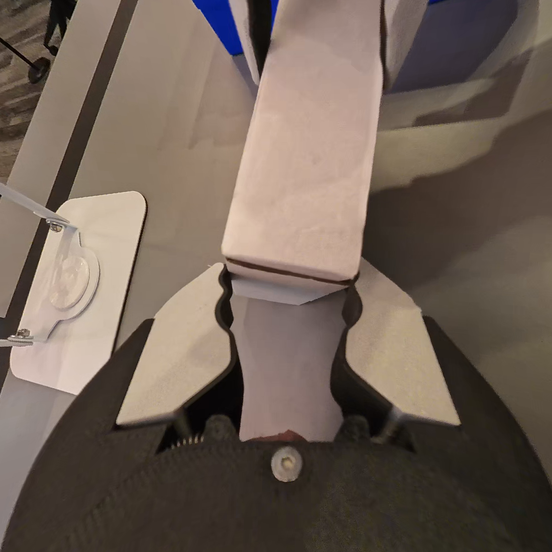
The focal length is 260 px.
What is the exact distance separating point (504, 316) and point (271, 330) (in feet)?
0.51

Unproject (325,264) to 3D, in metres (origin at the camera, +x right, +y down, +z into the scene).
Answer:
(0.019, -0.004, 0.099)

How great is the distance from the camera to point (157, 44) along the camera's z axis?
1.262 ft

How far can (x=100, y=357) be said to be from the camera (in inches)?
10.68

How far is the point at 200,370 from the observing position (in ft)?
0.23

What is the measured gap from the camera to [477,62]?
0.20 m

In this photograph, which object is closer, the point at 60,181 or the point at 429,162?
the point at 429,162

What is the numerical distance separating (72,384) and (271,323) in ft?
0.75

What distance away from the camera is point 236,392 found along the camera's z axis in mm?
76

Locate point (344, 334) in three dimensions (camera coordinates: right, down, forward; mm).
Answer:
(22, 19, 81)

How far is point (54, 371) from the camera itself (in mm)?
292

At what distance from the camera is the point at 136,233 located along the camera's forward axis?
0.976ft

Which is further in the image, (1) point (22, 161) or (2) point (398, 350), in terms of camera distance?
(1) point (22, 161)

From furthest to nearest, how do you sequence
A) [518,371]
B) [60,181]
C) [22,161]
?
[22,161] → [60,181] → [518,371]

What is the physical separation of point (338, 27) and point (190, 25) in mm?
368

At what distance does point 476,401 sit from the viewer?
0.06 meters

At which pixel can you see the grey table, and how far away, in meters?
(180, 118), 0.324 meters

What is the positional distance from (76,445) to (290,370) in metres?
0.15
